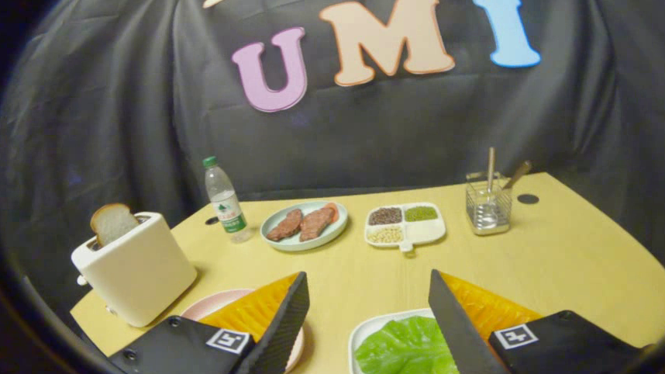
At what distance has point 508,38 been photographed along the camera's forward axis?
0.524 m

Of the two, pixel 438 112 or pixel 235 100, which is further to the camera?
pixel 235 100

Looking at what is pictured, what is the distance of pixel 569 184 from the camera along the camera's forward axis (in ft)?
1.975

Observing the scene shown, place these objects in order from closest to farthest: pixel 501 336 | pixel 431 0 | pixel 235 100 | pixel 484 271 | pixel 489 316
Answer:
1. pixel 501 336
2. pixel 489 316
3. pixel 484 271
4. pixel 431 0
5. pixel 235 100

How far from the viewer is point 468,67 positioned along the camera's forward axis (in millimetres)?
620

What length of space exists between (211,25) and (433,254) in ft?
4.182

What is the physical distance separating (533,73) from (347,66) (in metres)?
0.617

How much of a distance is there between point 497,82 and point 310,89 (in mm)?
622

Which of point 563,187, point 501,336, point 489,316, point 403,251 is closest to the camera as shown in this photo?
point 501,336

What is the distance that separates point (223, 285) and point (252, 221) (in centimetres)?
30.6

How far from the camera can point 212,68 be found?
87.4 cm

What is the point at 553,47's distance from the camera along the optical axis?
45.5 centimetres

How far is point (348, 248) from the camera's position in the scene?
0.478m

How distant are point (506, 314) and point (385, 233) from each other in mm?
401

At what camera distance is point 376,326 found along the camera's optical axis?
0.267 m

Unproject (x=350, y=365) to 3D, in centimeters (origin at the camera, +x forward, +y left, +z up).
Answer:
(21.1, -0.8, -22.3)

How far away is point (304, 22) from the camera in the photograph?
70.5 centimetres

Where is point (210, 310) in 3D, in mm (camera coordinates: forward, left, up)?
(325, 204, -224)

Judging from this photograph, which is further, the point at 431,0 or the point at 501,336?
the point at 431,0

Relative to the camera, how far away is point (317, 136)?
2.824 ft

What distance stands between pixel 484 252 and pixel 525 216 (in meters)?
0.169

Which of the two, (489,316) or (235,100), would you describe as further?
(235,100)

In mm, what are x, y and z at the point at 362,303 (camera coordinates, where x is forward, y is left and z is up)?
(324, -36, -190)
